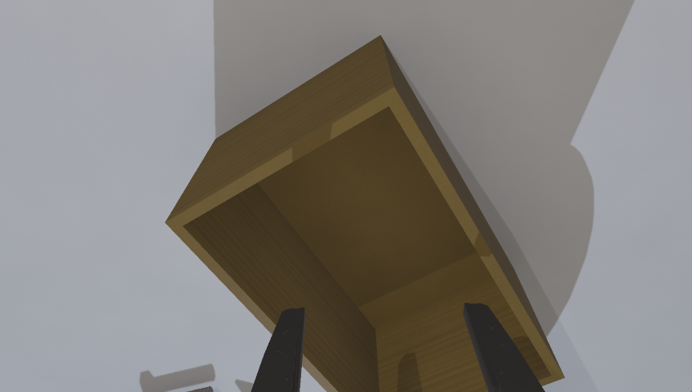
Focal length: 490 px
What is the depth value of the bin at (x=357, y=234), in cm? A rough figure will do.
The depth of the bin at (x=357, y=234) is 19 cm.

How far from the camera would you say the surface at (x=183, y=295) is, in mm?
From the viewpoint of this photo, the surface at (x=183, y=295) is 213 mm away.

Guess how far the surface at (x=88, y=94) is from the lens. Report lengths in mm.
The z-distance from the camera to the surface at (x=88, y=94) is 168 mm.

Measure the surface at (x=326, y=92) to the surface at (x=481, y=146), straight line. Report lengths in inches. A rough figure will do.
From the surface at (x=326, y=92) to the surface at (x=481, y=146) it is 3 in.

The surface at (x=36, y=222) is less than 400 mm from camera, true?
Yes

